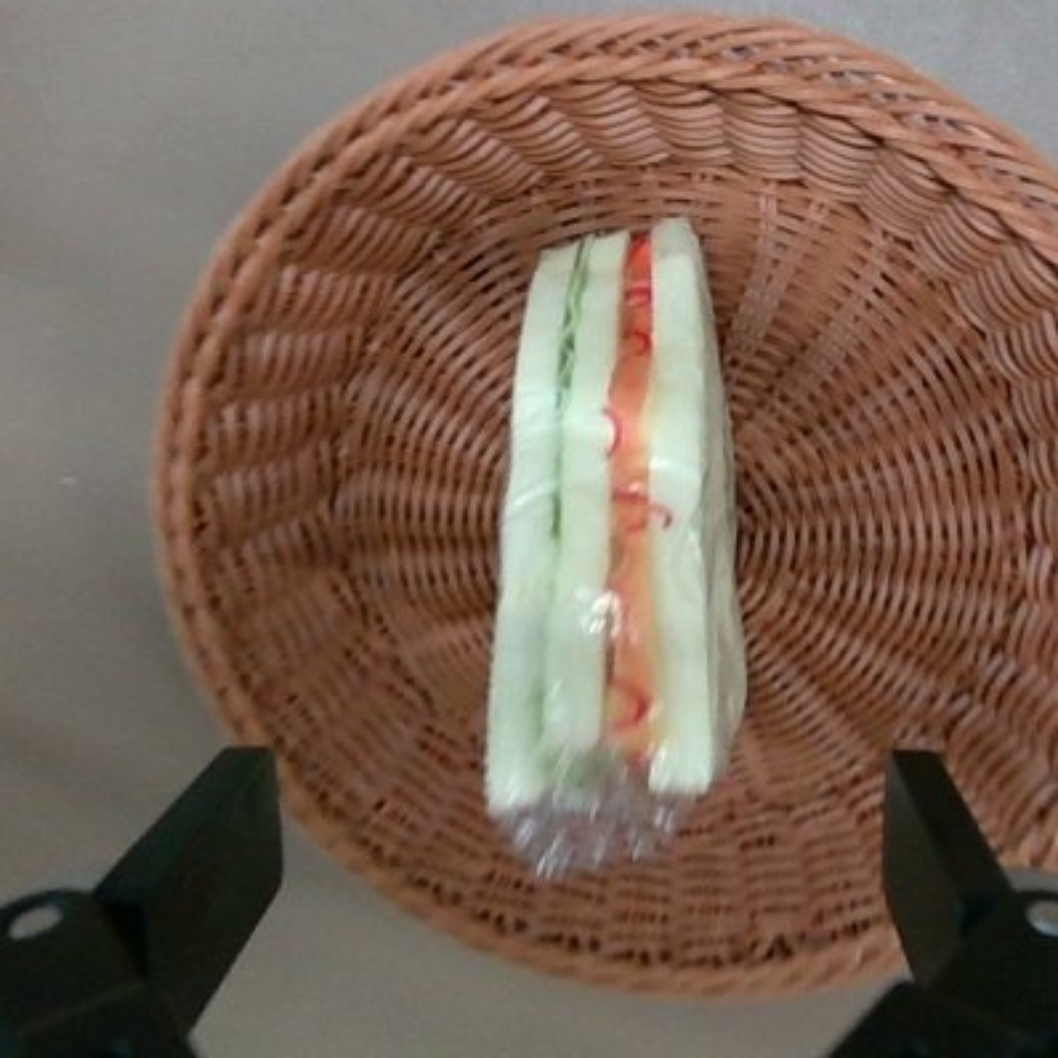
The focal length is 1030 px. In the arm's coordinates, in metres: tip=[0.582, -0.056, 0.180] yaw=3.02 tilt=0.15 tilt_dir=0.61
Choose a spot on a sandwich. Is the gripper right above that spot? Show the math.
Sandwich: pixel (612, 540)
Spot straight below the gripper: (642, 591)
Gap right in the picture ≈ -0.007 m
Gap up in the picture ≈ 0.009 m
Picture right, in the arm's axes = (cos(yaw), sin(yaw)) = (cos(3.02), sin(3.02)) = (-0.993, 0.121)
Picture up, in the arm's axes = (-sin(yaw), cos(yaw)) = (-0.121, -0.993)
Move = gap right · picture right + gap up · picture up = -0.007 · (-0.993, 0.121) + 0.009 · (-0.121, -0.993) = (0.006, -0.010) m
Target = tip + move = (0.582, -0.056) + (0.006, -0.010) = (0.588, -0.066) m
Length of the move = √(0.006² + (-0.010)²) = 0.012 m
Lined up (within 0.02 m)? 0.012 < 0.02, so yes
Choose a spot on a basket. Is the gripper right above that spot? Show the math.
Basket: pixel (926, 503)
Spot straight below the gripper: (642, 591)
Gap right in the picture ≈ 0.075 m
Gap up in the picture ≈ -0.010 m (measured in the arm's xy plane; from this camera angle, the point appears above the landing spot)
Picture right, in the arm's axes = (cos(yaw), sin(yaw)) = (cos(3.02), sin(3.02)) = (-0.993, 0.121)
Picture up, in the arm's axes = (-sin(yaw), cos(yaw)) = (-0.121, -0.993)
Move = gap right · picture right + gap up · picture up = 0.075 · (-0.993, 0.121) + (-0.010) · (-0.121, -0.993) = (-0.073, 0.019) m
Target = tip + move = (0.582, -0.056) + (-0.073, 0.019) = (0.509, -0.037) m
Length of the move = √((-0.073)² + 0.019²) = 0.075 m
Lined up (within 0.02 m)? 0.075 ≥ 0.02, so no
